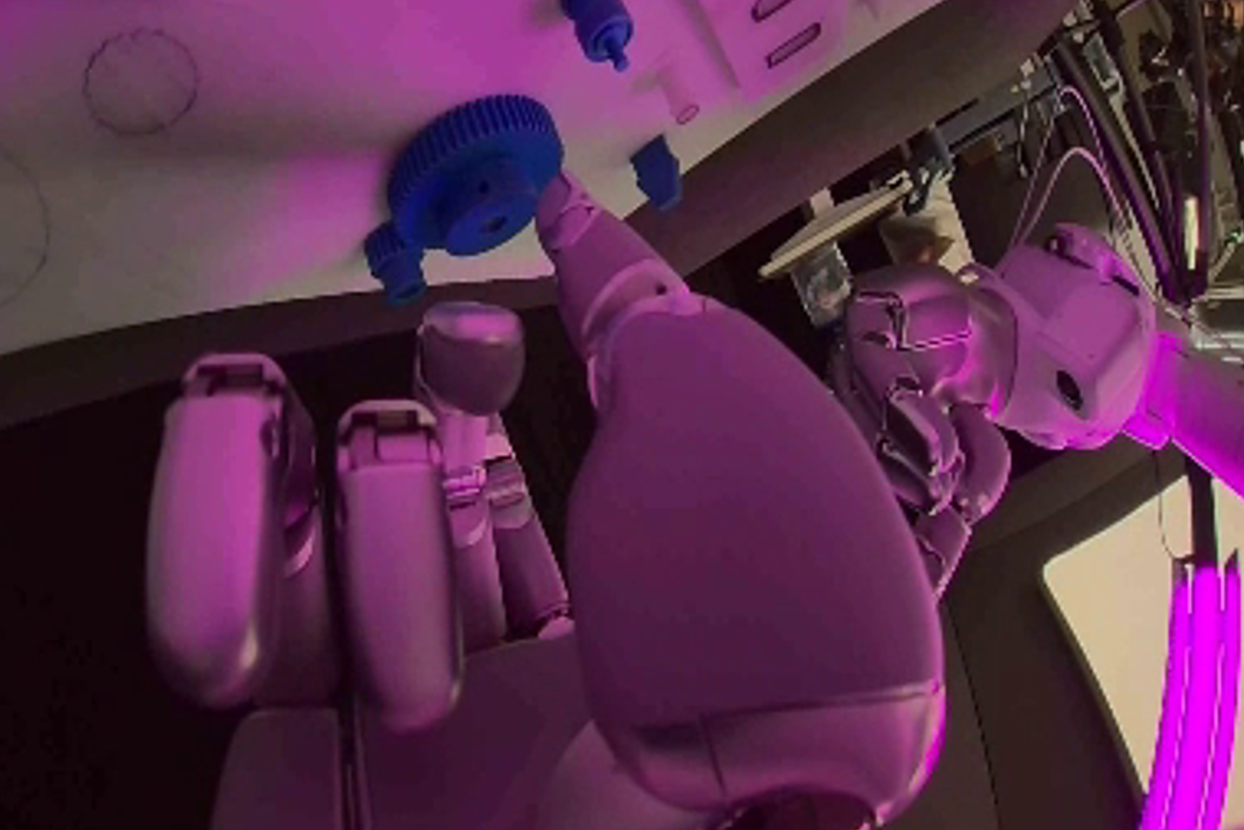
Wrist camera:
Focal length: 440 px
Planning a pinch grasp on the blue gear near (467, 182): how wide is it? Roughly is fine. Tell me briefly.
Just about 2 inches.
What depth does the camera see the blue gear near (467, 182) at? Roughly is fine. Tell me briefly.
5 inches or so.
